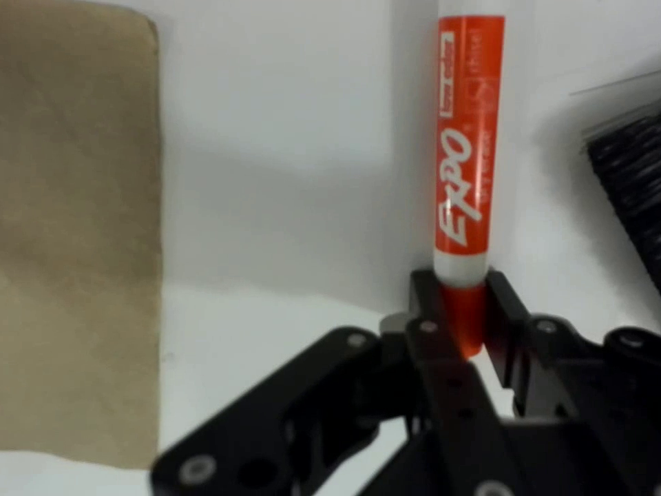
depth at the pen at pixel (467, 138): 13.5 centimetres.
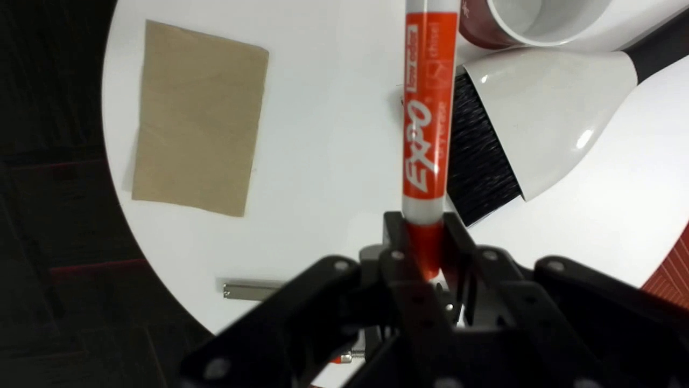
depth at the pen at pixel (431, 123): 13.9 centimetres.
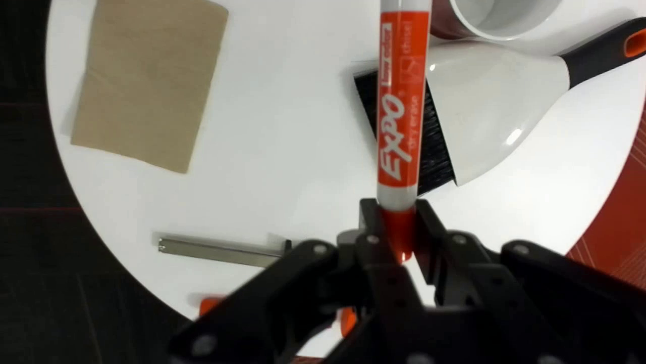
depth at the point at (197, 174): 38.3 centimetres.
